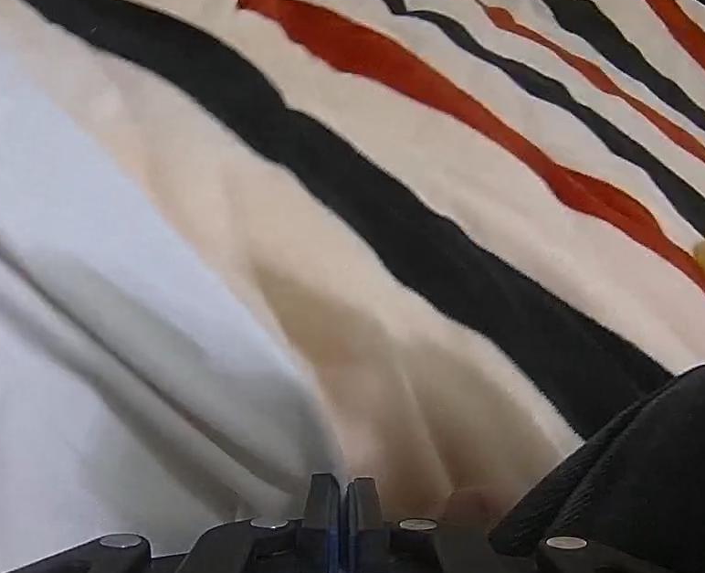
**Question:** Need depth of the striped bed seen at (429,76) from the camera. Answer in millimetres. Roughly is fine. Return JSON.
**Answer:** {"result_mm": 472}

